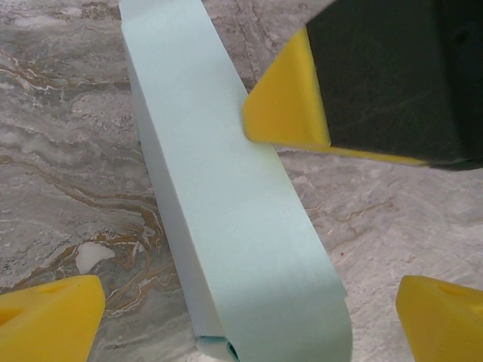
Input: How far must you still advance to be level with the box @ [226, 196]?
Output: 2.4cm
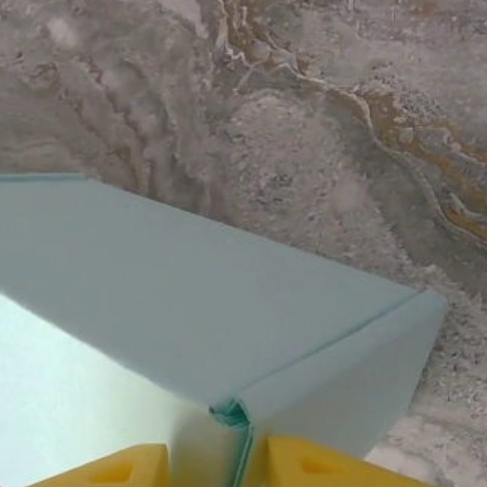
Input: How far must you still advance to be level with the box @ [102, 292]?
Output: 4.2cm
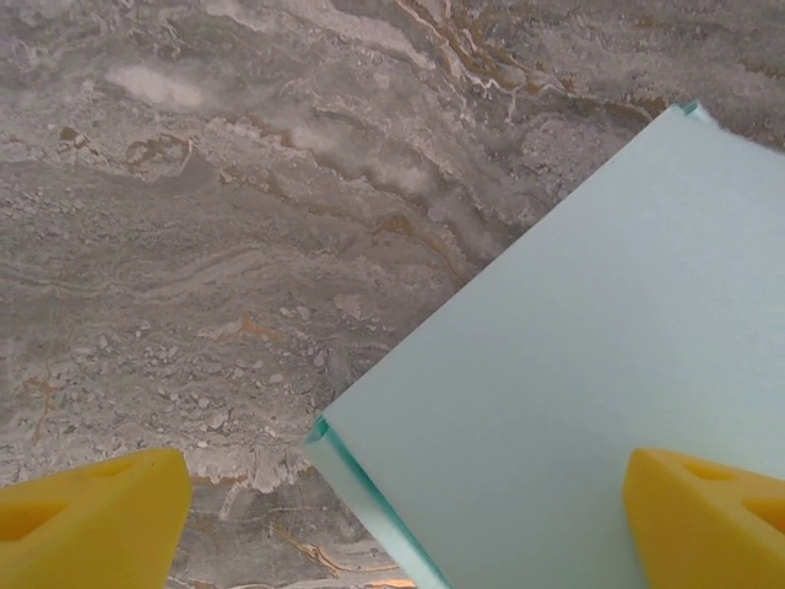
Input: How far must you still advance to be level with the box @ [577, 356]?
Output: 2.8cm
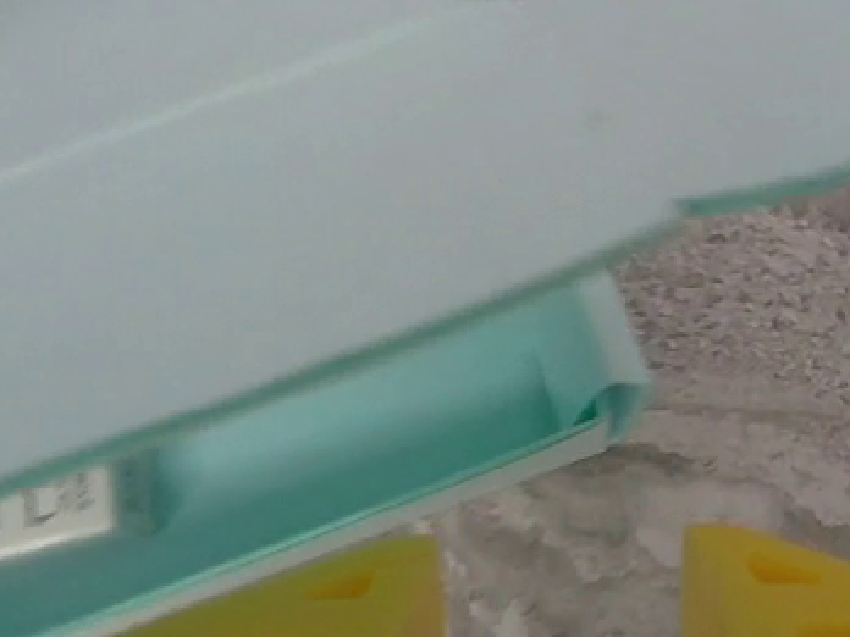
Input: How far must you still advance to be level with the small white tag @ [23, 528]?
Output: 4.5cm
